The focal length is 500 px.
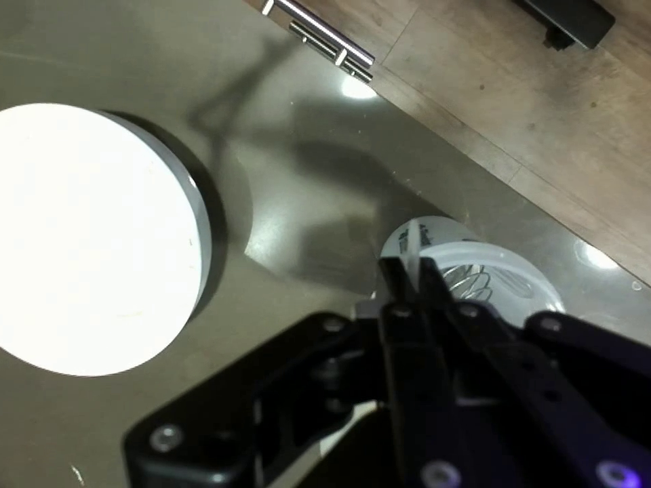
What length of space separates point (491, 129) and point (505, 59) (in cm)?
15.7

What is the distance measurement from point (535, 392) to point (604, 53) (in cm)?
129.1

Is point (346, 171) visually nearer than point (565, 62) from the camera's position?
Yes

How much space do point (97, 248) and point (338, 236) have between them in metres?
0.154

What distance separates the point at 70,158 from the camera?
282 millimetres

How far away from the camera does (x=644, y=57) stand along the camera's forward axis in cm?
113.6

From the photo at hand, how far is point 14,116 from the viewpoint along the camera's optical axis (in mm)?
273

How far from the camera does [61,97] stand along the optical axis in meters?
0.336

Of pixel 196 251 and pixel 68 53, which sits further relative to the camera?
pixel 68 53

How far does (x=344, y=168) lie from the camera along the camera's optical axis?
334 mm

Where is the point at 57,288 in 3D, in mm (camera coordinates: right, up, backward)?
(-165, -27, -305)

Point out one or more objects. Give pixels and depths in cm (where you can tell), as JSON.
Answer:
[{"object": "thin scoop handle", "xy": [413, 245]}, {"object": "cup", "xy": [538, 288], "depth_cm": 21.9}]

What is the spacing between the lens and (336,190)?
0.339 meters

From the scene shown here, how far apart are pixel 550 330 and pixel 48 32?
1.155ft

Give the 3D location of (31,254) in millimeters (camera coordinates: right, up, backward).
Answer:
(-179, -6, -301)

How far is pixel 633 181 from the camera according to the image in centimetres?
121.8

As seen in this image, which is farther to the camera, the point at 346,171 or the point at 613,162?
the point at 613,162

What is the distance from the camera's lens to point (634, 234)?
1.255m
